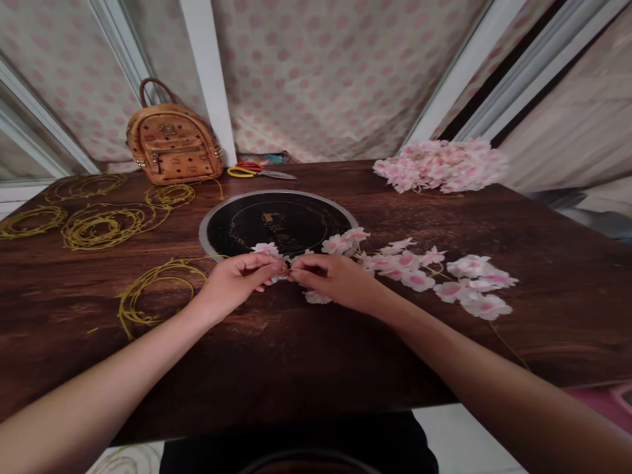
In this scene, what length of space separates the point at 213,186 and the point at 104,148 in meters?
0.41

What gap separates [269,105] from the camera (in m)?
0.56

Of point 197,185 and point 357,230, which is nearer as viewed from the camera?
point 357,230

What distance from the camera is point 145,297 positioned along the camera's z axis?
0.25 metres

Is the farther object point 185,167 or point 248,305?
point 185,167

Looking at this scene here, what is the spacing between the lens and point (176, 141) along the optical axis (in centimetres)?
40.5

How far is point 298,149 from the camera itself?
0.75m

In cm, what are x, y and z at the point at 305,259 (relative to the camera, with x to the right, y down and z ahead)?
(-1.5, 3.9, 27.1)

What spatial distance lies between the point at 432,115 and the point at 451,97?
5.6 centimetres

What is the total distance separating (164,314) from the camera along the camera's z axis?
24.1 centimetres

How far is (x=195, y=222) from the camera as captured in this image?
14.94 inches

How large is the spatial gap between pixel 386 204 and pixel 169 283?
0.49 m

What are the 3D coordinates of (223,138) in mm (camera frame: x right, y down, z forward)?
(-246, -355, 505)

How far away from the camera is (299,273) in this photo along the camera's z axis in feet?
0.87

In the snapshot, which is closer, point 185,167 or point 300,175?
point 185,167

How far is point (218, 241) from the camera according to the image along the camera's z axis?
354mm

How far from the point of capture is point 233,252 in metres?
0.34

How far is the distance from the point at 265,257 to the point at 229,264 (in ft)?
0.17

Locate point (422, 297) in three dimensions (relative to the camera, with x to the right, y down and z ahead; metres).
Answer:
(0.146, 0.115, 0.345)

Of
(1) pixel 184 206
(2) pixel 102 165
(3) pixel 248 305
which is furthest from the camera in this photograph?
(2) pixel 102 165

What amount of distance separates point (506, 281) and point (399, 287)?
0.14 m

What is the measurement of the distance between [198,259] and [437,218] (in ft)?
1.61

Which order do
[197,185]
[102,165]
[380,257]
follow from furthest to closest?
[102,165] > [197,185] > [380,257]
